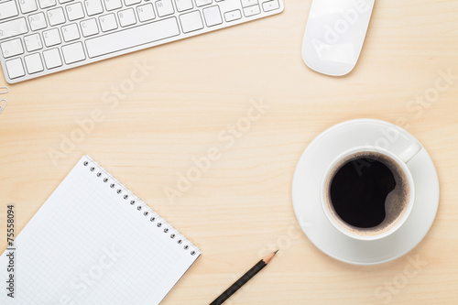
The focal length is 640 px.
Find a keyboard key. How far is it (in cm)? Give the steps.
Position in the image: (132, 37)
Edges: (87, 49), (177, 25)
Span in the image = sqrt((177 - 87)^2 + (49 - 25)^2) = 93 px
True span: about 9.2 cm
Distance from the camera = focal length * true span / span in the image = 640 * 9.2 / 93 = 63.3 cm
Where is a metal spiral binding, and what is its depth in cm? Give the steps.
Position in the image: (139, 208)
Edges: (83, 162), (194, 254)
Span in the image = sqrt((194 - 83)^2 + (254 - 162)^2) = 144 px
True span: about 14.6 cm
Distance from the camera = focal length * true span / span in the image = 640 * 14.6 / 144 = 64.9 cm
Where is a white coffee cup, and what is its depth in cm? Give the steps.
Position in the image: (395, 157)
Edges: (335, 227), (416, 141)
Span in the image = sqrt((416 - 335)^2 + (227 - 141)^2) = 118 px
True span: about 10.9 cm
Distance from the camera = focal length * true span / span in the image = 640 * 10.9 / 118 = 59.1 cm
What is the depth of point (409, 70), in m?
0.637
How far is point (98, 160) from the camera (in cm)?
64.8
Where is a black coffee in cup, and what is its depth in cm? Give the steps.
Position in the image: (367, 193)
Edges: (326, 194), (408, 191)
Span in the image = sqrt((408 - 326)^2 + (194 - 191)^2) = 82 px
True span: about 8.0 cm
Distance from the camera = focal length * true span / span in the image = 640 * 8.0 / 82 = 62.4 cm
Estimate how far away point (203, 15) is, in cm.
62.9
